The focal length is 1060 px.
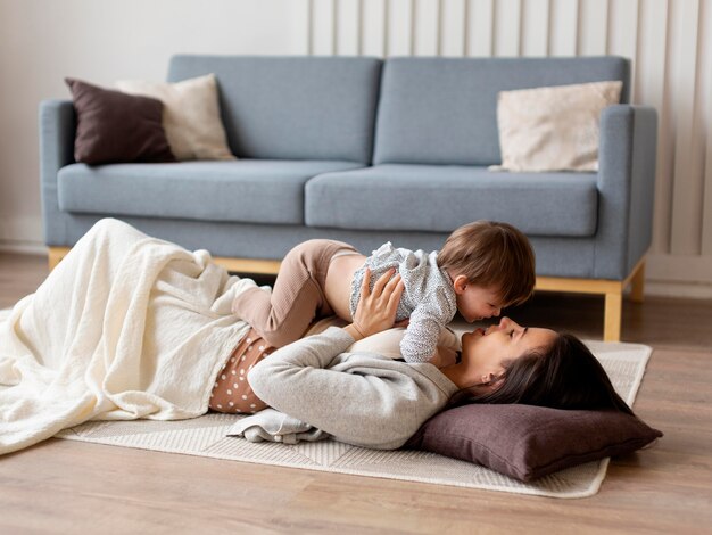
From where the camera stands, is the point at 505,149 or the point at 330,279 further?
the point at 505,149

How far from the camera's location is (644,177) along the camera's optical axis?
361cm

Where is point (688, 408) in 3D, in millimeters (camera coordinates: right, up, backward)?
(806, -340, -2564)

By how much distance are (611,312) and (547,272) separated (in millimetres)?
232

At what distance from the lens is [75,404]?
2320 mm

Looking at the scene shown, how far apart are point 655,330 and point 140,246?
1.84m

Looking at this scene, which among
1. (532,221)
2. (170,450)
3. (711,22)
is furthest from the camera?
(711,22)

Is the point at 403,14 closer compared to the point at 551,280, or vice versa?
the point at 551,280

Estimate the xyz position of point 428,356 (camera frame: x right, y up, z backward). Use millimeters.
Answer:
(149, -184, -2178)

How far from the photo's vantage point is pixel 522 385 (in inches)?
84.1

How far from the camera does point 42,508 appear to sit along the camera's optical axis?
1.86 metres

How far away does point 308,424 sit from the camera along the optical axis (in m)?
2.20

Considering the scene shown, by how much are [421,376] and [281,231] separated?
154 centimetres

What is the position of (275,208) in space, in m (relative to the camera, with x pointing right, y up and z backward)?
(-0.27, 0.20, -3.58)

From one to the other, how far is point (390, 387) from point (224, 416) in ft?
1.55

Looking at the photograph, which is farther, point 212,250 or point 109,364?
point 212,250

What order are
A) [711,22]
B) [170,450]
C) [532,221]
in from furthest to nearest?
[711,22], [532,221], [170,450]

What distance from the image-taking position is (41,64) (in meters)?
5.07

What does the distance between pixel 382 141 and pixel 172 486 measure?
237 centimetres

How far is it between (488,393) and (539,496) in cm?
32

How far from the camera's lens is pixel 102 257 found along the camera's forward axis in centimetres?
252

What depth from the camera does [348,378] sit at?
2141 mm

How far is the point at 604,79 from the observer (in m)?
3.89
